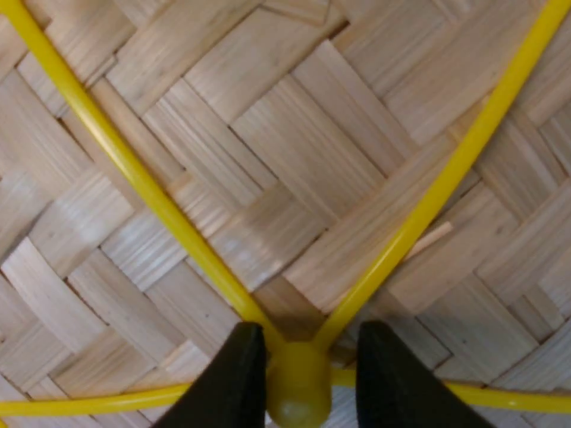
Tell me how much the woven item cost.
Can't tell from the photo.
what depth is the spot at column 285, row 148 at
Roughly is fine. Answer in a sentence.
Looking through the camera, the spot at column 285, row 148 is about 11 cm away.
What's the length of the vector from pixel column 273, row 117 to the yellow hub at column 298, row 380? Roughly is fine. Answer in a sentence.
The distance of pixel column 273, row 117 from the yellow hub at column 298, row 380 is about 5 cm.
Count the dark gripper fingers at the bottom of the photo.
There are two dark gripper fingers.
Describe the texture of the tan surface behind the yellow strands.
It is woven from flat, overlapping strips that cross diagonally.
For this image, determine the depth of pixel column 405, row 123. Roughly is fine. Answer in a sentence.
From the lens, pixel column 405, row 123 is about 11 cm away.
